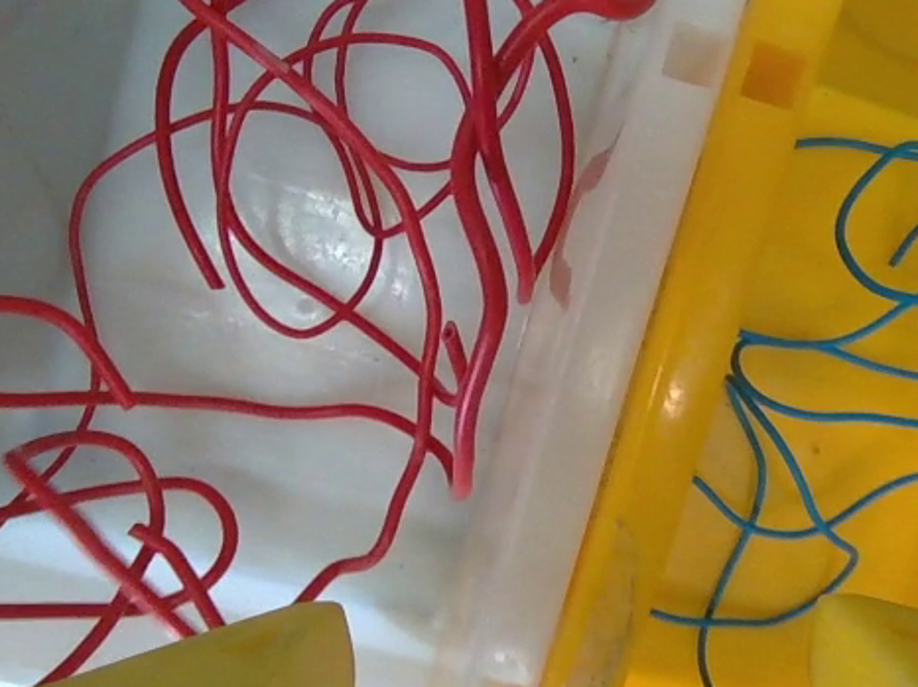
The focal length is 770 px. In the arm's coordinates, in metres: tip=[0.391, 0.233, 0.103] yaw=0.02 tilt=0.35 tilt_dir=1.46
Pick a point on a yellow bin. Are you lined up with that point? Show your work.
Yellow bin: at (879, 28)
Going straight down, the gripper lands at: (577, 611)
Error right in the picture ≈ 0.053 m
Error up in the picture ≈ 0.082 m
Picture right, in the arm's axes = (cos(yaw), sin(yaw)) = (cos(0.02), sin(0.02)) = (1.000, 0.020)
Picture up, in the arm's axes = (-sin(yaw), cos(yaw)) = (-0.020, 1.000)
Move = error right * picture right + error up * picture up = 0.053 * (1.000, 0.020) + 0.082 * (-0.020, 1.000) = (0.051, 0.083) m
New position = tip + move = (0.391, 0.233) + (0.051, 0.083) = (0.442, 0.316) m
Distance to move = sqrt(0.051^2 + 0.083^2) = 0.097 m
Lined up (within 0.02 m)? 0.097 >= 0.02, so no
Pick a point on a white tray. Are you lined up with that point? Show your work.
White tray: at (586, 463)
Going straight down, the gripper lands at: (577, 611)
Error right in the picture ≈ 0.001 m
Error up in the picture ≈ 0.019 m
Picture right, in the arm's axes = (cos(yaw), sin(yaw)) = (cos(0.02), sin(0.02)) = (1.000, 0.020)
Picture up, in the arm's axes = (-sin(yaw), cos(yaw)) = (-0.020, 1.000)
Move = error right * picture right + error up * picture up = 0.001 * (1.000, 0.020) + 0.019 * (-0.020, 1.000) = (0.001, 0.019) m
New position = tip + move = (0.391, 0.233) + (0.001, 0.019) = (0.392, 0.252) m
Distance to move = sqrt(0.001^2 + 0.019^2) = 0.019 m
Lined up (within 0.02 m)? 0.019 < 0.02, so yes
